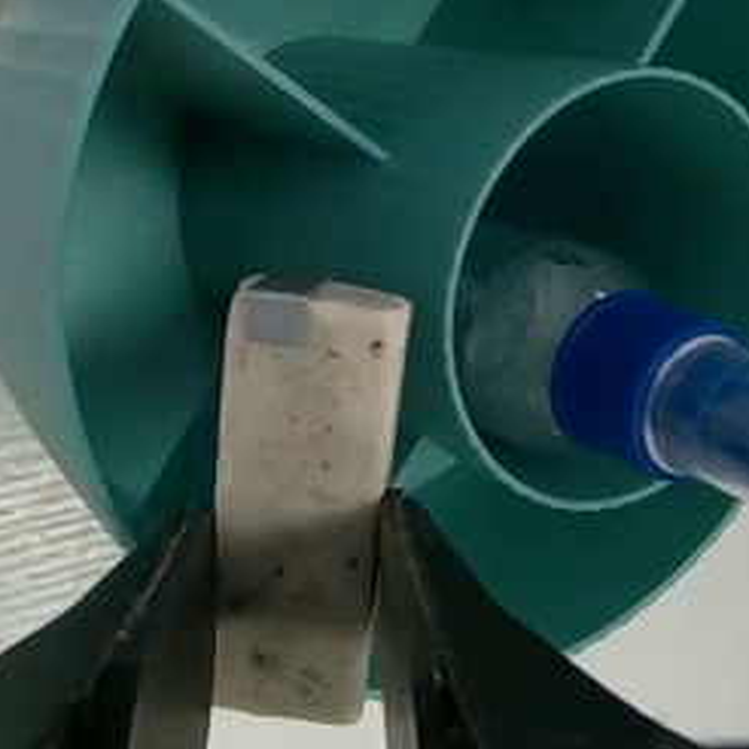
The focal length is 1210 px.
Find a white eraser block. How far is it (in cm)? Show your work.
Location: (315, 354)
Opposite edges: (271, 712), (324, 283)
Size in the image = sqrt((324 - 271)**2 + (712 - 283)**2) = 432 px
Actual size ~ 5.4 cm
Distance from the camera = focal length * actual size / size in the image = 1210 * 5.4 / 432 = 15.1 cm
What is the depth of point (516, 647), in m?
0.10
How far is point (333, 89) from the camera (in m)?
0.20
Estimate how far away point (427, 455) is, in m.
0.27
